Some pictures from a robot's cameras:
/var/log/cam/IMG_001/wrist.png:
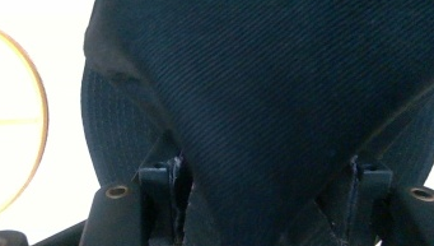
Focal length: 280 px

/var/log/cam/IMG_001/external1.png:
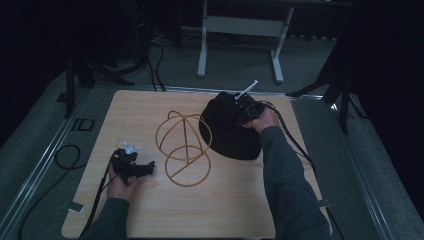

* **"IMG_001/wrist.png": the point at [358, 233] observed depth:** 7.8 cm
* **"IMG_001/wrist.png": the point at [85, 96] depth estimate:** 19.7 cm
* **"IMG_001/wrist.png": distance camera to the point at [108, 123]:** 19.4 cm
